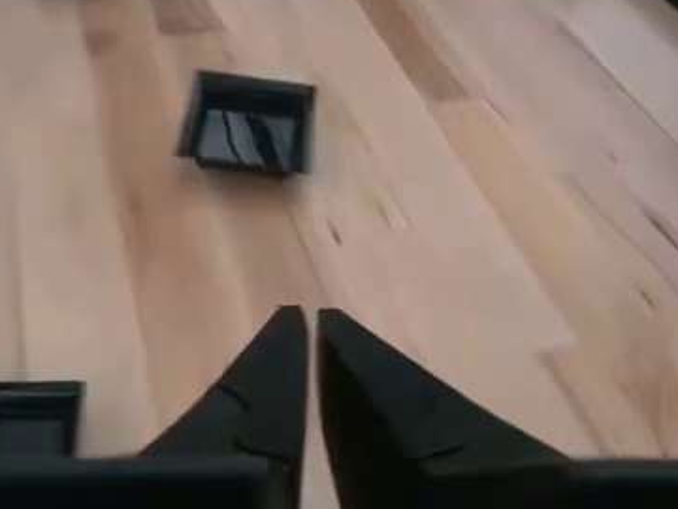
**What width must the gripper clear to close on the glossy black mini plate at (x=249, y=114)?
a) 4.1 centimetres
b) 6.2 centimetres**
b

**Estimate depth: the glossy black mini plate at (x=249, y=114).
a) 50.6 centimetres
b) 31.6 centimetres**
b

